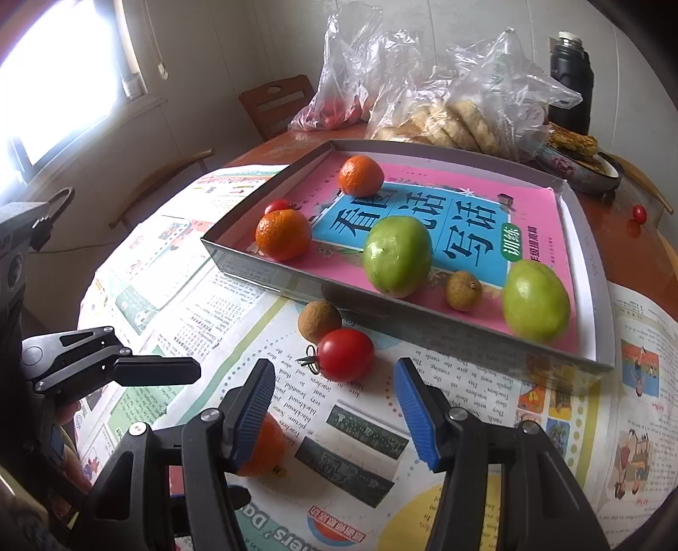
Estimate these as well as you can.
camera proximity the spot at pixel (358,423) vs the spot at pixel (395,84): the spot at pixel (358,423)
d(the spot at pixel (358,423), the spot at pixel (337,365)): 3.4 centimetres
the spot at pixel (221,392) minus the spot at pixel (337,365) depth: 2.1 centimetres
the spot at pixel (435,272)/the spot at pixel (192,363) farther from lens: the spot at pixel (435,272)
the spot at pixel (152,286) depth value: 23.4 centimetres
